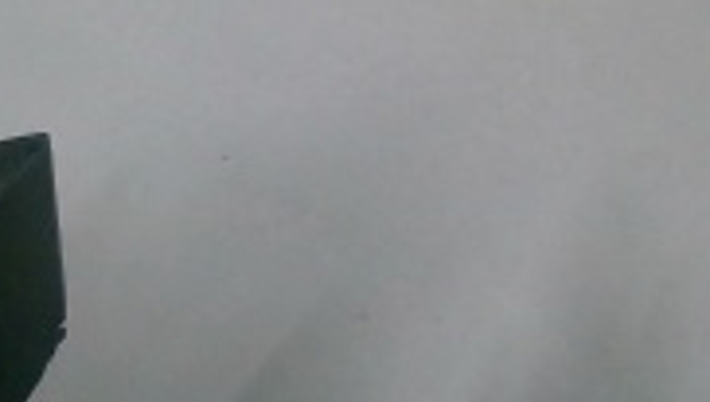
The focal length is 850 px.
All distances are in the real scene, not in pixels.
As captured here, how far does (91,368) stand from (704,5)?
143mm

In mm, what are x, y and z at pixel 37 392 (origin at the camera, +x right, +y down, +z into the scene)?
(-47, 28, 128)

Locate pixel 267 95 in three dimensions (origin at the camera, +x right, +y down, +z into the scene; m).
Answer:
(-0.017, -0.021, 0.162)

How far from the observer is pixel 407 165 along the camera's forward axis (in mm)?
155

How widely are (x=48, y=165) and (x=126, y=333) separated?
5.1 centimetres

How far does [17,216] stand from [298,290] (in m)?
0.063

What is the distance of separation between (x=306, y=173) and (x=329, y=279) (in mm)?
21

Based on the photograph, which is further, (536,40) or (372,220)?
(536,40)

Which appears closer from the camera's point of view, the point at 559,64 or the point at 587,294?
the point at 587,294

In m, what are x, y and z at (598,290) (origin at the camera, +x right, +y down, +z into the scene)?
(0.040, 0.014, 0.143)

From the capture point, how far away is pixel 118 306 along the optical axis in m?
0.137

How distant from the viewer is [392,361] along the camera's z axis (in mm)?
134

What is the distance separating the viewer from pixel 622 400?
0.133m

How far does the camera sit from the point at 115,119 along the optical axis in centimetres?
15.8

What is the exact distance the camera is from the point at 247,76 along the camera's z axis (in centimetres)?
16.5

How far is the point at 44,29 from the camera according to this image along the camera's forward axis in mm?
169

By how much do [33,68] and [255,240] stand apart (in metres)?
0.060

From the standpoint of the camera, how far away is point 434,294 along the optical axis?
14.1cm

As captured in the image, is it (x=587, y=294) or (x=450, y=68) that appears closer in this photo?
(x=587, y=294)

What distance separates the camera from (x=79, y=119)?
157 millimetres

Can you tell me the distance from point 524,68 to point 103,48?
0.085 metres
